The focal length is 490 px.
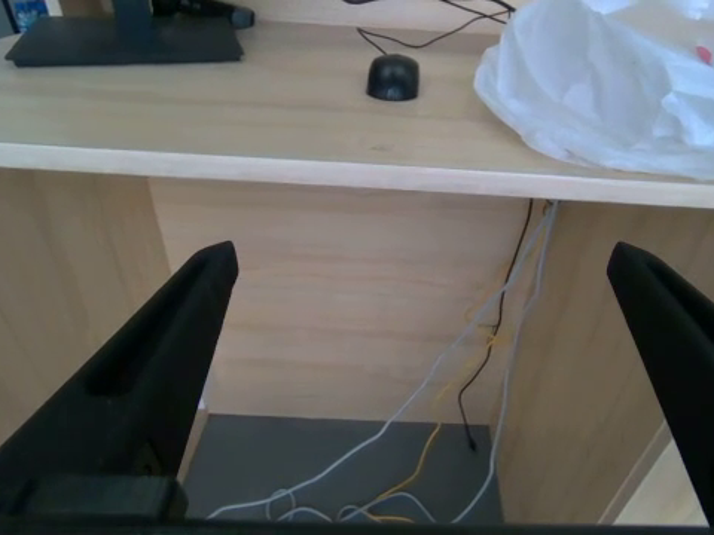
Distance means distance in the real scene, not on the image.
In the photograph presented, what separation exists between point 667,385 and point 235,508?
1207mm

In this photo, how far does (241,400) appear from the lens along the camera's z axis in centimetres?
131.2

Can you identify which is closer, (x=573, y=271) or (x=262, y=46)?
(x=262, y=46)

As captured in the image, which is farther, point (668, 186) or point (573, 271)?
point (573, 271)

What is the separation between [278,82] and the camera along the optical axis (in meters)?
0.51

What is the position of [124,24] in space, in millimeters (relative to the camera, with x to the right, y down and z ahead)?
(-271, -285, 597)

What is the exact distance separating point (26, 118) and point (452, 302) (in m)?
0.80

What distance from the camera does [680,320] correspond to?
0.10 m

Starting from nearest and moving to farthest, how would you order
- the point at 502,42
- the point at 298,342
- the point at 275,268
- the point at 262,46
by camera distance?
the point at 502,42, the point at 262,46, the point at 275,268, the point at 298,342

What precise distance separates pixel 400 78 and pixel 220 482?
1.06 meters

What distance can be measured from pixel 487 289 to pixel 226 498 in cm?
76.8

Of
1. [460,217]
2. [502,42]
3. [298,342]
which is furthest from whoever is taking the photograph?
[298,342]

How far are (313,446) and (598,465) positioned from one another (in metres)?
0.74

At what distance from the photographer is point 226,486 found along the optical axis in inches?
46.15

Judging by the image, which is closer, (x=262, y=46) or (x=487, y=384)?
(x=262, y=46)

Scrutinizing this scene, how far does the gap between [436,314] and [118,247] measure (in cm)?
62.1

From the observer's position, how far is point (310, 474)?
1.18 metres

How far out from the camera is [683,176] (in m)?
0.32

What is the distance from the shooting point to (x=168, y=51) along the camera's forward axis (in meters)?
0.56

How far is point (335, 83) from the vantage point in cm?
51.1

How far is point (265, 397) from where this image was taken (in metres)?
1.29

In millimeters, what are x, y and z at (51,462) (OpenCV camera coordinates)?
(-42, 27, 70)

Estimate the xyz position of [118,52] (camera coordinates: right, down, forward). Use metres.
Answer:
(-0.251, -0.227, 0.540)
